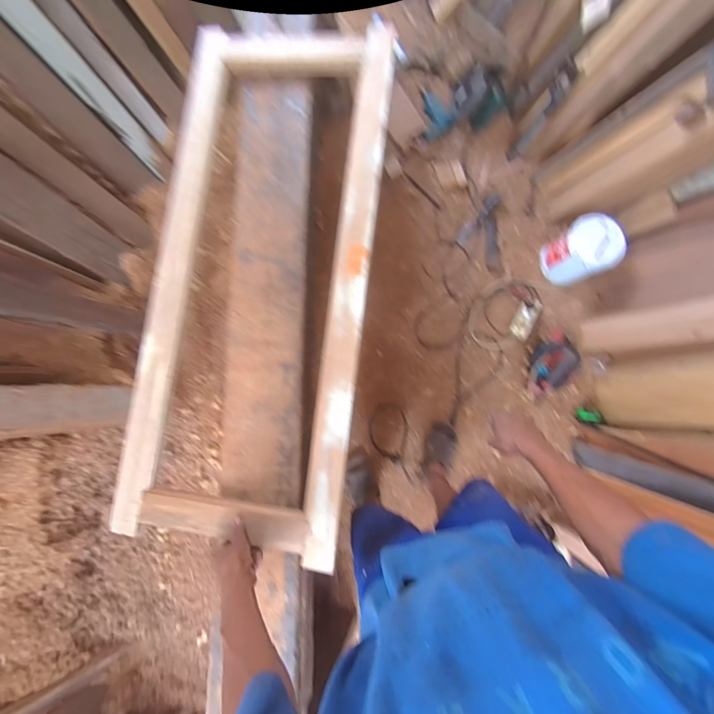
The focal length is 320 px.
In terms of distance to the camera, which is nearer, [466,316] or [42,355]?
[42,355]

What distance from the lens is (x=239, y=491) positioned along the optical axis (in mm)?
664

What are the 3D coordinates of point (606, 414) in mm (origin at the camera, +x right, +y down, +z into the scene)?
(903, 208, 1163)

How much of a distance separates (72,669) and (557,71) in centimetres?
230.4

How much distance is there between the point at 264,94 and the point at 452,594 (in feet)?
3.476

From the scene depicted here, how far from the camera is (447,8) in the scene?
4.306 feet

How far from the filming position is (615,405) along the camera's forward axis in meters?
1.135

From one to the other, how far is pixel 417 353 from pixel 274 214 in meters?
0.767

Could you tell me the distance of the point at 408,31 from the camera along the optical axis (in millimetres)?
1277

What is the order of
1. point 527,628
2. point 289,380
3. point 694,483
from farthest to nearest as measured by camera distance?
1. point 694,483
2. point 289,380
3. point 527,628

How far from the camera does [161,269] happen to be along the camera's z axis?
2.367 feet

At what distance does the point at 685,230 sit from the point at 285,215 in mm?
1308

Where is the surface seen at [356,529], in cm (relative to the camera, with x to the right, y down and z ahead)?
(-0.1, 44.1, 82.0)

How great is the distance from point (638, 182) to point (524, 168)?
368mm

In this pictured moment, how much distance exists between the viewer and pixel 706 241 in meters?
1.025

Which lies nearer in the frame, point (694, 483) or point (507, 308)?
point (694, 483)

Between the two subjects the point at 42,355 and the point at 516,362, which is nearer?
the point at 42,355

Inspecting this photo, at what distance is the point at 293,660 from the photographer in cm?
60.3

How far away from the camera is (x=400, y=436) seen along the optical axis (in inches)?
50.39

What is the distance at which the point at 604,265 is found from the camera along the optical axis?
1045 millimetres

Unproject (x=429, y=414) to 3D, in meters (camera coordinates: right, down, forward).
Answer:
(0.288, 0.227, 1.270)

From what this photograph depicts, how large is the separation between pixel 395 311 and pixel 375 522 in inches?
30.83

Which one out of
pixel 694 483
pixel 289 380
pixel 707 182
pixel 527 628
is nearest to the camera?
pixel 527 628
